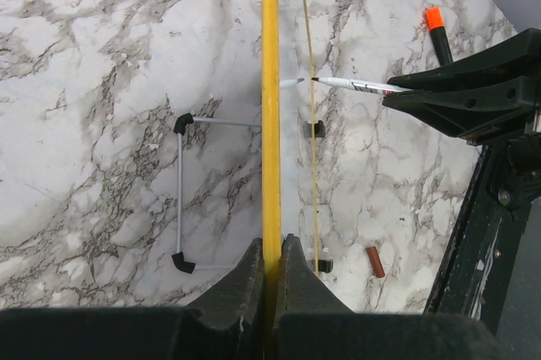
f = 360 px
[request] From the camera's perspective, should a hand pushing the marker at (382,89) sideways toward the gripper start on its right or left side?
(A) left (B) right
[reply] (B)
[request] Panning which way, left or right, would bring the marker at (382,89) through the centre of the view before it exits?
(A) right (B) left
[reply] (A)
